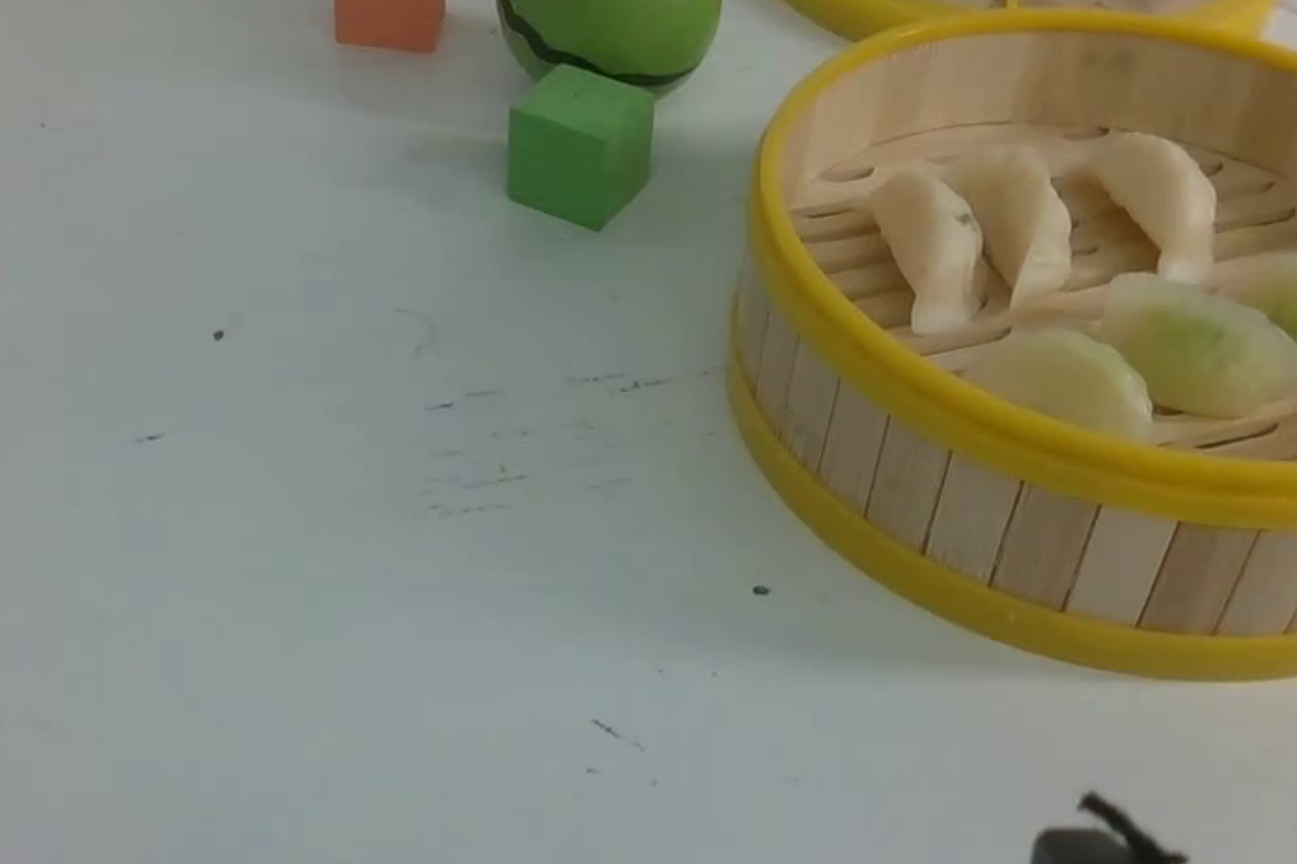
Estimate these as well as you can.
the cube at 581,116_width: 5cm
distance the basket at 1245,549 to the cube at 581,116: 25cm
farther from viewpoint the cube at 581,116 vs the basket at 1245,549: the cube
